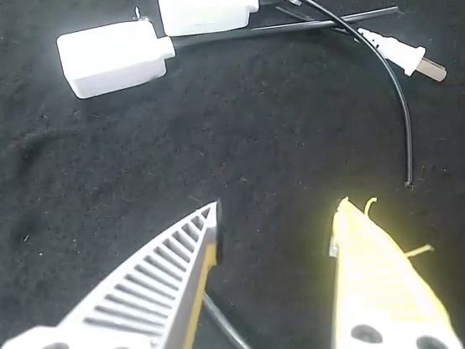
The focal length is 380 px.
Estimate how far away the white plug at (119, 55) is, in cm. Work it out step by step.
Actual size: about 5.5 cm
Opposite edges: (63, 69), (171, 43)
Apparent size = sqrt((171 - 63)^2 + (69 - 43)^2) = 111 px
Depth = focal length * actual size / apparent size = 380 * 5.5 / 111 = 18.8 cm
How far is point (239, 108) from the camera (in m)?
0.20
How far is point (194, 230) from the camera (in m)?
0.11
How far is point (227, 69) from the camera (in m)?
0.21
